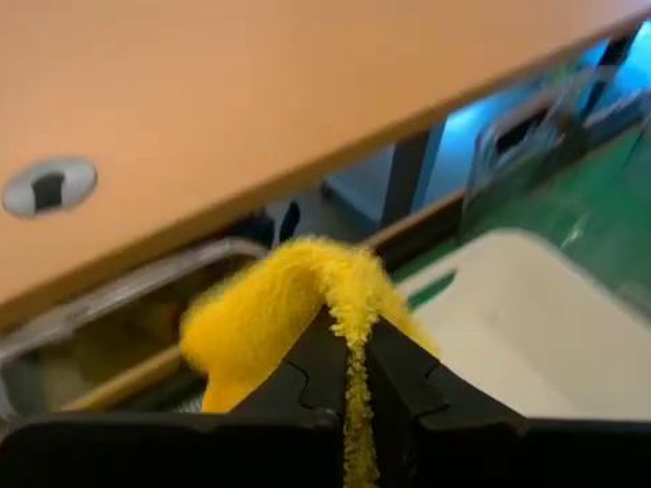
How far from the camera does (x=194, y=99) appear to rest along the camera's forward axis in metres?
0.441

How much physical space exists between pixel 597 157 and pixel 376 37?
0.294 metres

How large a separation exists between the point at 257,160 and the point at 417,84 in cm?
21.8

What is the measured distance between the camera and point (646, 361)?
220mm

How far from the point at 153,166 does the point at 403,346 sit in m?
0.339

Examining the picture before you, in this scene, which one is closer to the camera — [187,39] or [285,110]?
[285,110]

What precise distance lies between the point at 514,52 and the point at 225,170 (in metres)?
0.400

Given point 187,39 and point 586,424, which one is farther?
point 187,39

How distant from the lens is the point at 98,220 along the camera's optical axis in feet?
1.047

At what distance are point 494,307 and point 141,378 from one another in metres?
0.221

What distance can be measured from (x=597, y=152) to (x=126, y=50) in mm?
524

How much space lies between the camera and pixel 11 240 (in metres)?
0.301

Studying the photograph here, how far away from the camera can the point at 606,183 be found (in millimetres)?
415

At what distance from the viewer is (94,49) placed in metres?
0.507

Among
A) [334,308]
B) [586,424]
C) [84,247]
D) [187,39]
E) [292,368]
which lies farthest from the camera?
[187,39]

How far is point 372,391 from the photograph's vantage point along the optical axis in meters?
0.077

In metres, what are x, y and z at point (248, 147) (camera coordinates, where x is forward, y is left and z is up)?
(0.392, 0.070, 0.087)

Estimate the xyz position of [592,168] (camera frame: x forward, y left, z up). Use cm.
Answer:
(42.9, -24.9, 7.0)

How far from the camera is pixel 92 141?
0.384 meters

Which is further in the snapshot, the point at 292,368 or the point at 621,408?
the point at 621,408

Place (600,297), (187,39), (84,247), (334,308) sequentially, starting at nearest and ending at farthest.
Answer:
(334,308) < (600,297) < (84,247) < (187,39)

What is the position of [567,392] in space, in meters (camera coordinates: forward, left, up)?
(0.267, -0.142, -0.088)

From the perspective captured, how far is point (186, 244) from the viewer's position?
33.9cm
